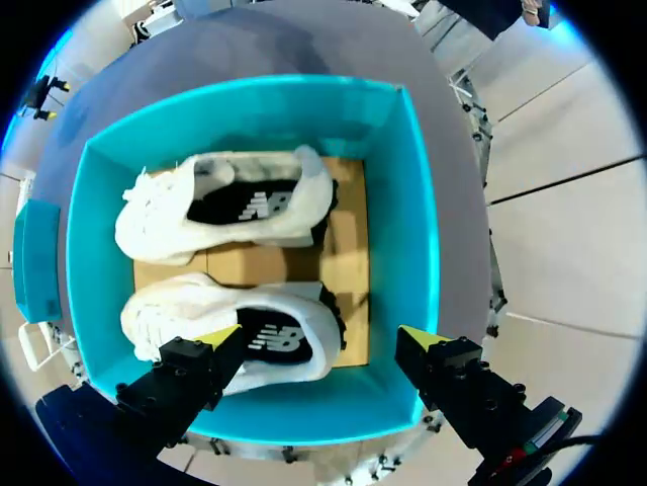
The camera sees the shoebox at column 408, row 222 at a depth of 16 cm.
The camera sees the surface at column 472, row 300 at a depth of 29 cm.
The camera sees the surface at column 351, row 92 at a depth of 15 cm.
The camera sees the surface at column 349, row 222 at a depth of 27 cm.
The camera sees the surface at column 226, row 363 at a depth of 8 cm.
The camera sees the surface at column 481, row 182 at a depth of 30 cm.
